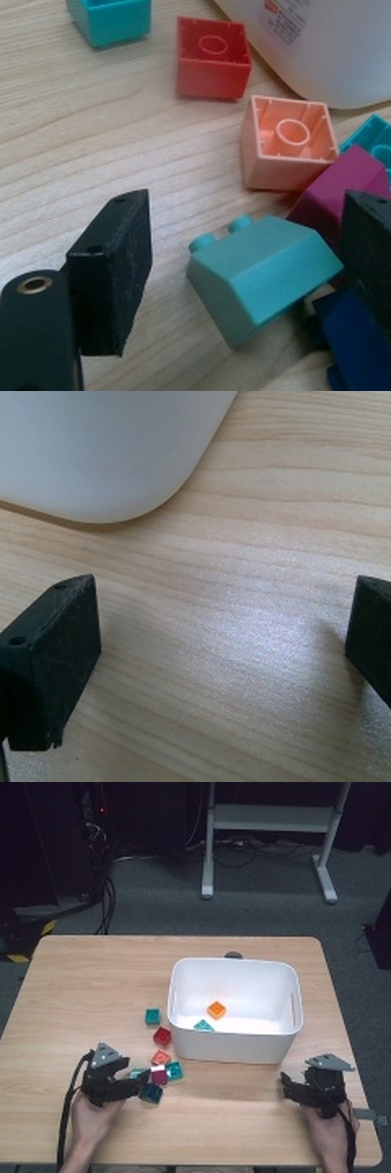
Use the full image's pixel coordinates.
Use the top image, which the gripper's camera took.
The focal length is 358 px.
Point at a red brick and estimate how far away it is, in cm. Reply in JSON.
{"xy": [214, 55], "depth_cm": 15.5}
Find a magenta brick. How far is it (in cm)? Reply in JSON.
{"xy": [342, 187], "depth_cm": 11.3}
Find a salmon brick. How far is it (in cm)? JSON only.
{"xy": [288, 141], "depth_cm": 13.3}
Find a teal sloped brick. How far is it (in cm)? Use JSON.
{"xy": [262, 275], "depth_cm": 8.2}
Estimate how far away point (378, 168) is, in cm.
12.0
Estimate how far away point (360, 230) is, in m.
0.084
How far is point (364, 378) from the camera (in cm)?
9.8
